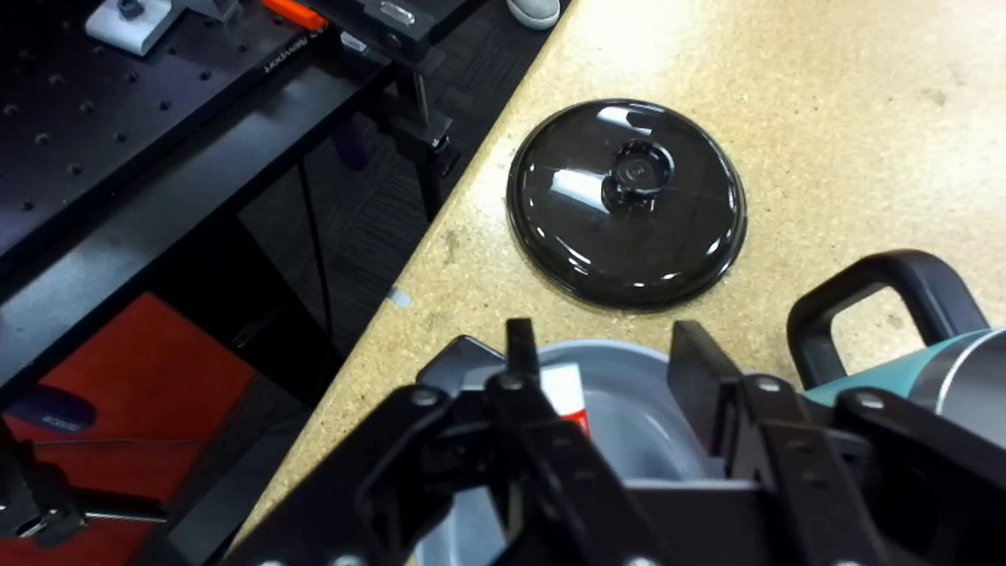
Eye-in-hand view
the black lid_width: 12.2cm
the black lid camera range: 28.4cm
